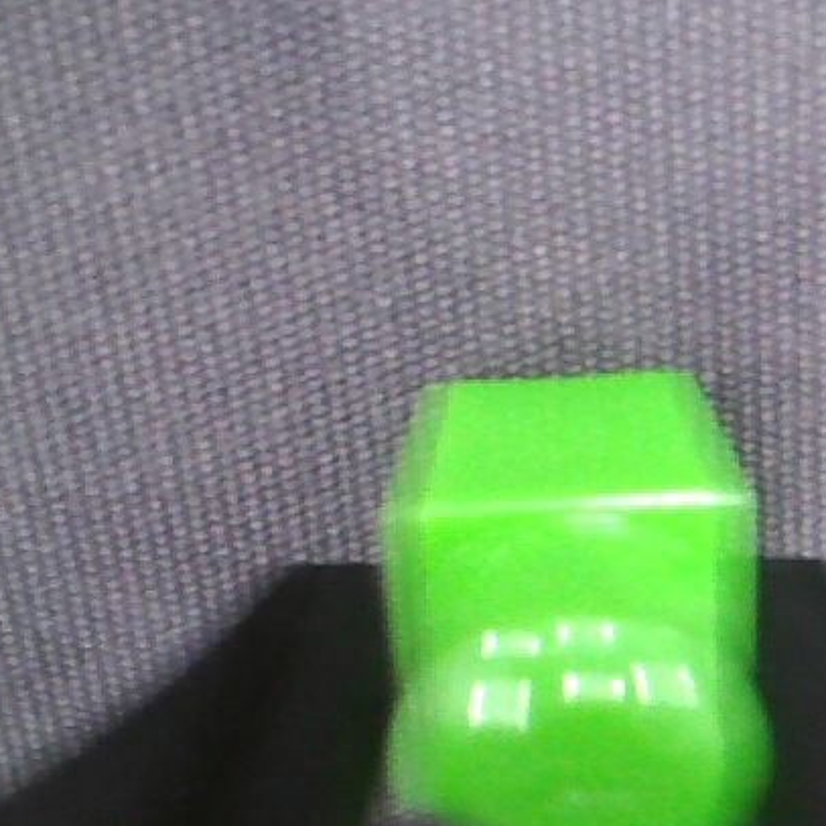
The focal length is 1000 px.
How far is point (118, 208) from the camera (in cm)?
11.2
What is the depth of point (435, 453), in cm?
9.7
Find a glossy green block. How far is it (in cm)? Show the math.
Pixel: (571, 561)
Edge pixels: (393, 631), (754, 621)
Size in the image = sqrt((754 - 393)^2 + (631 - 621)^2) = 361 px
Real size: about 3.3 cm
Distance = focal length * real size / size in the image = 1000 * 3.3 / 361 = 9.1 cm
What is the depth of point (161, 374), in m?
0.118
